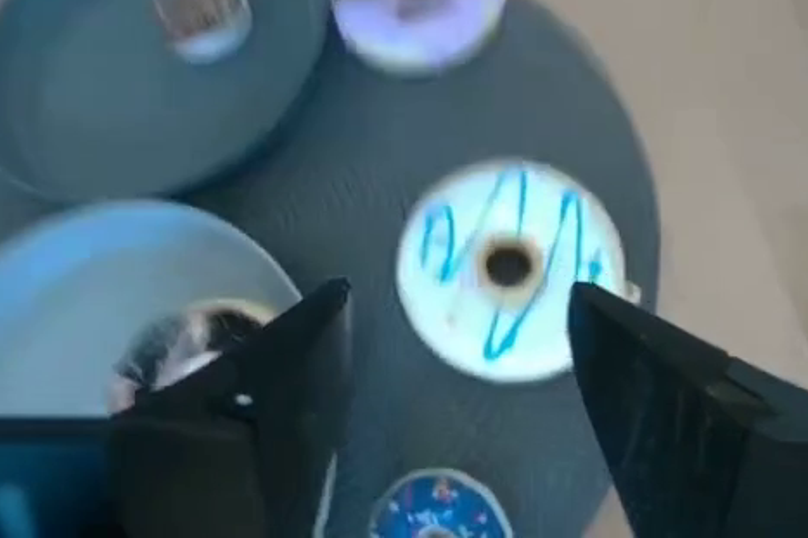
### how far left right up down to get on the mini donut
2 mm to the left and 96 mm down in the gripper's frame.

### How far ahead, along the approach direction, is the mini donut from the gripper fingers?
Roughly 46 mm ahead of the tips.

